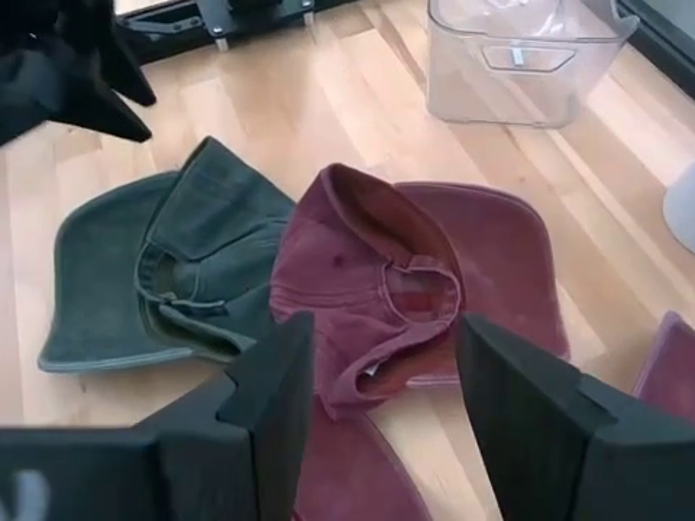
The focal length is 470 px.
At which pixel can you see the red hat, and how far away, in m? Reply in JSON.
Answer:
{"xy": [391, 291], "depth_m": 0.375}

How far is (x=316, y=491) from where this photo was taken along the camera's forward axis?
0.995 ft

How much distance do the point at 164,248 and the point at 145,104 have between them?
11.2 cm

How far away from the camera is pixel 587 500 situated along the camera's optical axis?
6.1cm

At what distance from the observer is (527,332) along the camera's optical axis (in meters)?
0.351

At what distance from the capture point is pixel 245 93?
1.675 ft

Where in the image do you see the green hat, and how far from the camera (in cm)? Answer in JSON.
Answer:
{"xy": [161, 275], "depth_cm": 38.2}

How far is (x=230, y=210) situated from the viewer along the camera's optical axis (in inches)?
15.83

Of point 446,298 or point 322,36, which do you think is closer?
point 446,298

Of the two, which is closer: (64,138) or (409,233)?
(409,233)

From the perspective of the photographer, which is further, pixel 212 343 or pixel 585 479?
pixel 212 343

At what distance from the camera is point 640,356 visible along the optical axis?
1.144 feet

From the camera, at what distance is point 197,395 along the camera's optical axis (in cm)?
6.5

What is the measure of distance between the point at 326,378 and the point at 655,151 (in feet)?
1.249

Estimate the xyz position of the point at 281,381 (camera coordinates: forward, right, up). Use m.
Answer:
(0.069, -0.010, -0.018)

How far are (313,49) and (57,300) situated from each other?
0.376 m

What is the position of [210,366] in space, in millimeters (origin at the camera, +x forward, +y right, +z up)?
(358, -105, -81)

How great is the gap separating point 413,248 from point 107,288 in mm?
251

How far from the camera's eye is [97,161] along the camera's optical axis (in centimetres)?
47.0
